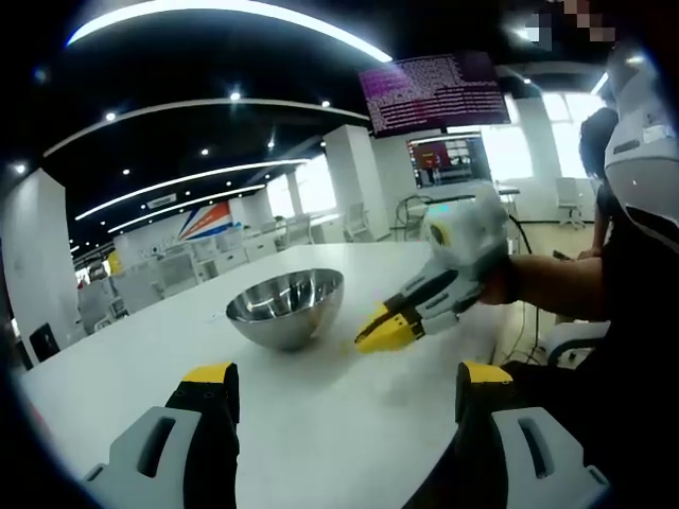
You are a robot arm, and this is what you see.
What is the depth value of the white table @ (318, 425) (m)? Just the number.
Answer:
0.2
What is the depth value of the stainless steel bowl @ (286, 305) (m)? Just the number.
Answer:
0.4
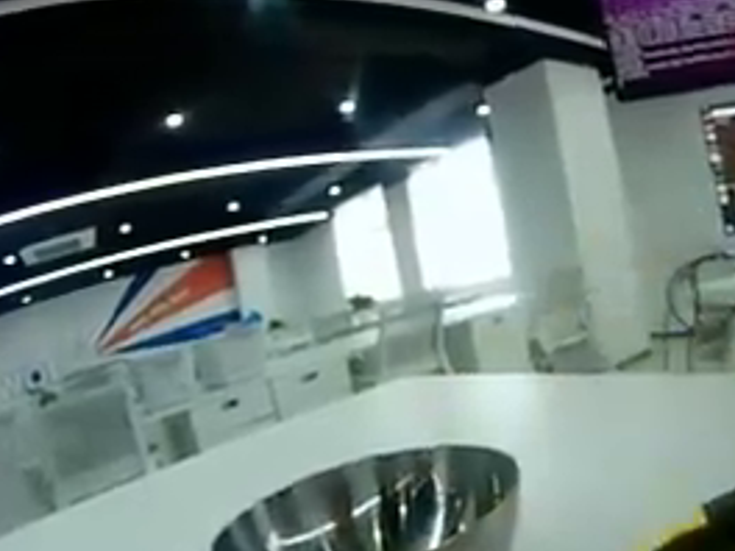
What is the depth value of the point at (290, 18) (m)? Just the number.
Answer:
3.5
What is the depth value of the point at (416, 274) (m)? Just the number.
Answer:
5.7
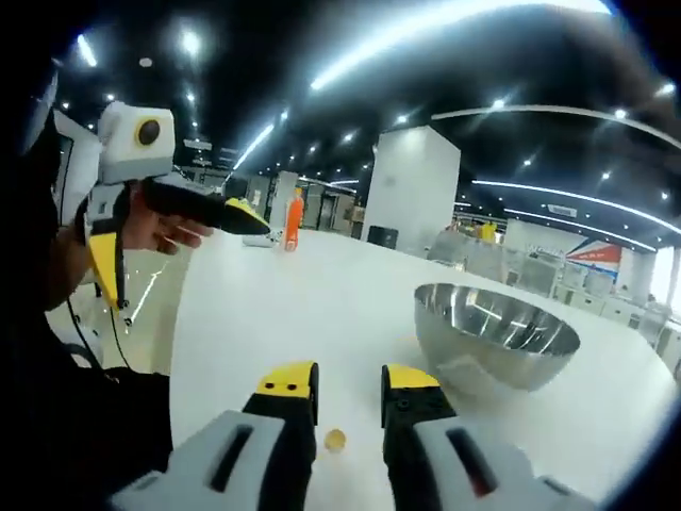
What is the depth value of the orange bottle @ (293, 223) (m)? Just the number.
Answer:
0.8
What is the depth value of the white table @ (265, 308) (m)? Just the number.
Answer:
0.3
